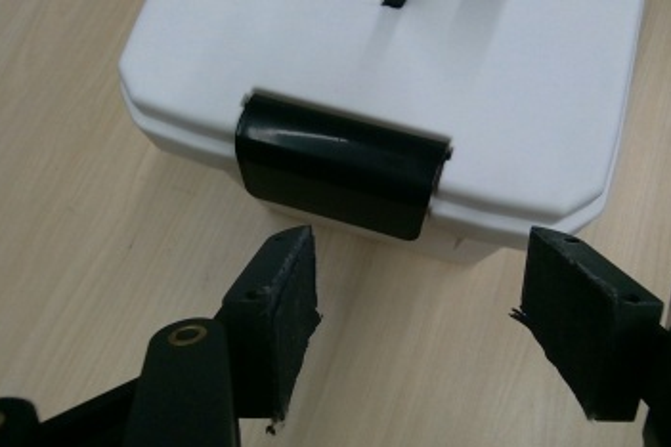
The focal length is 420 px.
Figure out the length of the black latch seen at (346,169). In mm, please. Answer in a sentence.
The longest measurement of the black latch seen at (346,169) is around 66 millimetres.

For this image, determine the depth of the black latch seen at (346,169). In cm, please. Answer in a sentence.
The range from the camera to the black latch seen at (346,169) is 13.3 centimetres.

